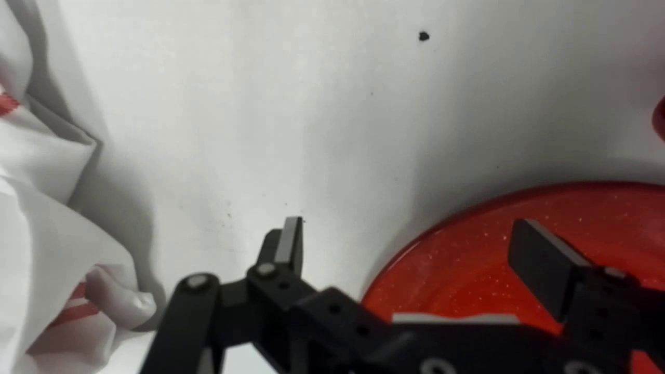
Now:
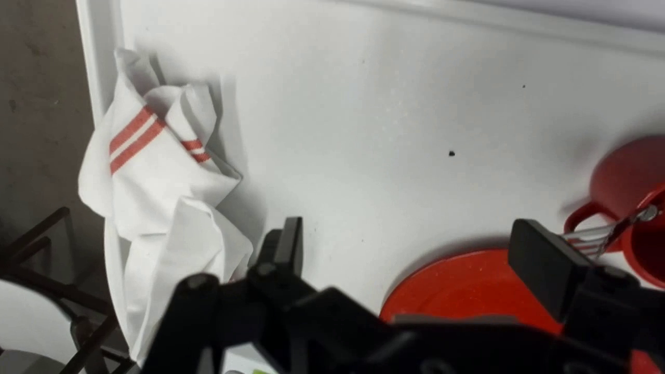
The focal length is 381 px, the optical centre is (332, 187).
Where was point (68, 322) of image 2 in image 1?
out of view
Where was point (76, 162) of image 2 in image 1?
hidden
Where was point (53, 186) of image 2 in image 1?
out of view
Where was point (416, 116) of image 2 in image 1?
out of view
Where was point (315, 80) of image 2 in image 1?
out of view
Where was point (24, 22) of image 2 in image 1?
out of view
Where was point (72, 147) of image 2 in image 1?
hidden
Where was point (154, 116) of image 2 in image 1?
out of view
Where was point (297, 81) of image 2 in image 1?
out of view
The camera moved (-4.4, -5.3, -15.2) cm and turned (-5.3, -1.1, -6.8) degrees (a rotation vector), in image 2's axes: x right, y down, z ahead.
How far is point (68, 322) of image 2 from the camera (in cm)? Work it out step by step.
Same point in image 1: out of view, so can't triangulate
Depth by eye ~ 103.0 cm
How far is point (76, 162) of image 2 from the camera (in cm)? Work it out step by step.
Same point in image 1: hidden, so can't triangulate
Depth by eye ~ 143.5 cm
